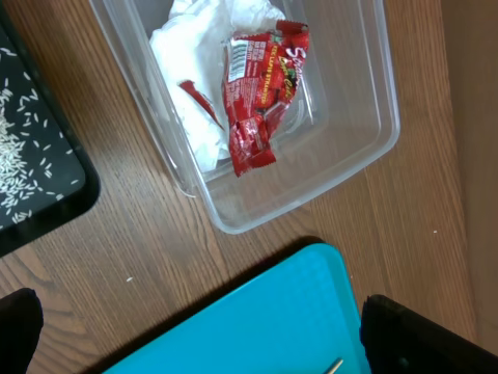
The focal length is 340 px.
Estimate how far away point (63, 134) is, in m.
0.287
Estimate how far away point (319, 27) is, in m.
0.331
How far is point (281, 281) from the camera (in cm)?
41.0
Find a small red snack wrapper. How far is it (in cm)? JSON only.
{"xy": [258, 94], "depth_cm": 28.3}
